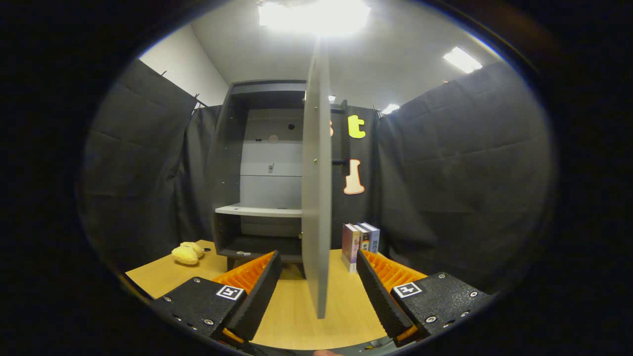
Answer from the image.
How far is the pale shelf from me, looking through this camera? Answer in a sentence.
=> The pale shelf appears at a camera distance of 22.7 inches.
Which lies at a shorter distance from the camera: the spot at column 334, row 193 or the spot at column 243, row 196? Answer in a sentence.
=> Between the spot at column 334, row 193 and the spot at column 243, row 196, the lens is nearest to the spot at column 243, row 196.
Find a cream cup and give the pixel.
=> I can't see the cream cup here.
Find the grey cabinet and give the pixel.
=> column 233, row 163
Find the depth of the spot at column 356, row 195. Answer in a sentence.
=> The spot at column 356, row 195 has a depth from the camera of 47.6 inches.
